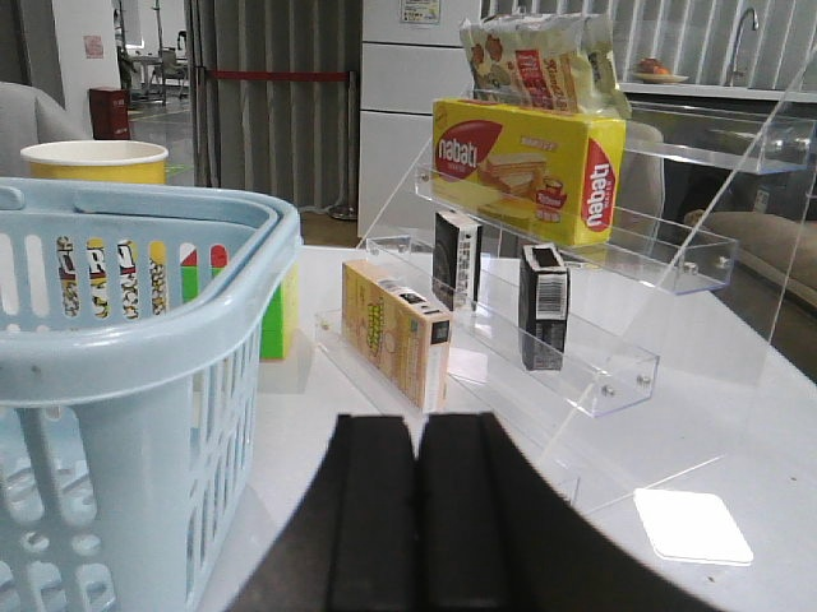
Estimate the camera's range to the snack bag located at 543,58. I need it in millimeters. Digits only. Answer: 497
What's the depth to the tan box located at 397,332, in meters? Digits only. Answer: 0.508
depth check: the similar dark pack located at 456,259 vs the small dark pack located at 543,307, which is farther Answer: similar dark pack
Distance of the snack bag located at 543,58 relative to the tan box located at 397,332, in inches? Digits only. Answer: 9.7
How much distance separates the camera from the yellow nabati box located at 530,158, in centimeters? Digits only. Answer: 48.2
